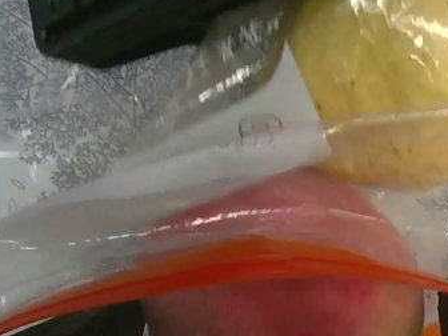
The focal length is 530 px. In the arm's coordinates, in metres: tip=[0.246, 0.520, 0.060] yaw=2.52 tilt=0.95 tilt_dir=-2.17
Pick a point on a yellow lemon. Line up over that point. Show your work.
Yellow lemon: pixel (430, 44)
Spot straight below the gripper: (290, 291)
Gap right in the picture ≈ 0.035 m
Gap up in the picture ≈ 0.061 m
Picture right, in the arm's axes = (cos(yaw), sin(yaw)) = (cos(2.52), sin(2.52)) = (-0.813, 0.582)
Picture up, in the arm's axes = (-sin(yaw), cos(yaw)) = (-0.582, -0.813)
Move = gap right × picture right + gap up × picture up = 0.035 × (-0.813, 0.582) + 0.061 × (-0.582, -0.813) = (-0.064, -0.029) m
Goal = tip + move = (0.246, 0.520) + (-0.064, -0.029) = (0.182, 0.491) m
Distance to move = √((-0.064)² + (-0.029)²) = 0.070 m
Already lined up (within 0.02 m)? 0.070 ≥ 0.02, so no
